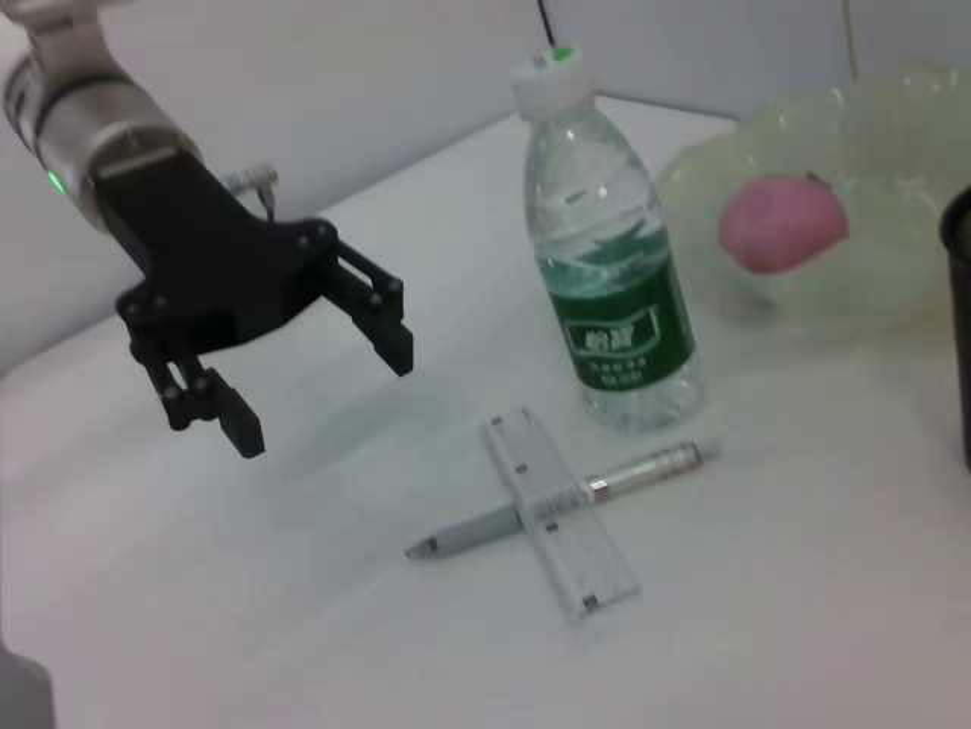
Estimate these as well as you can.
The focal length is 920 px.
If this image were split down the middle into two tiles, which tile would hold the part of the pale green fruit plate near (888,140), right or left? Answer: right
For a person standing where the camera is and facing the same way, which hand, right or left, is farther from the pale green fruit plate near (888,140)? Answer: left
